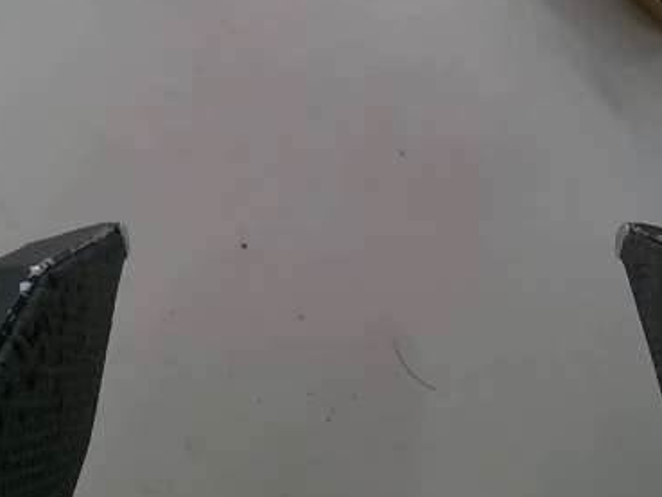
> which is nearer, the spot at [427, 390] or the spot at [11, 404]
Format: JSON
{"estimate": "spot at [11, 404]"}
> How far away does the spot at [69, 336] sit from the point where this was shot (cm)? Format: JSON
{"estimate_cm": 7.8}
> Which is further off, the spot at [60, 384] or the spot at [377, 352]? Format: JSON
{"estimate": "spot at [377, 352]"}
